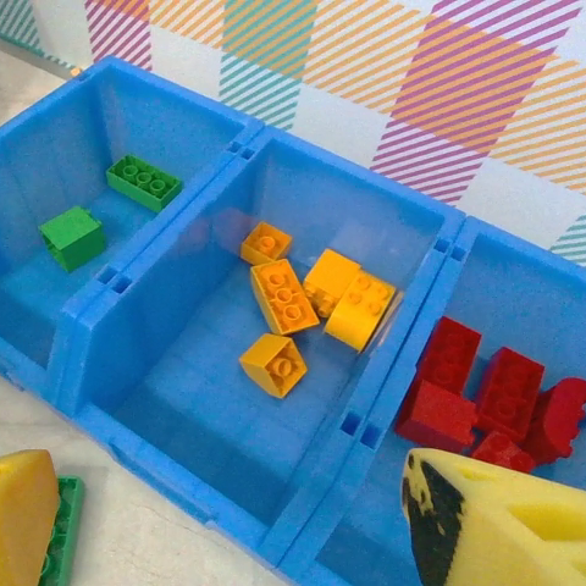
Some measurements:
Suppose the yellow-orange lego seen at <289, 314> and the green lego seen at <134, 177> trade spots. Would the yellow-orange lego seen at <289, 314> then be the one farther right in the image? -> no
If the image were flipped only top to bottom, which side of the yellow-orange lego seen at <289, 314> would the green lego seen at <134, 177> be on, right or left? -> left
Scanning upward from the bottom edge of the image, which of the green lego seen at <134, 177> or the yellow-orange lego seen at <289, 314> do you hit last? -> the green lego
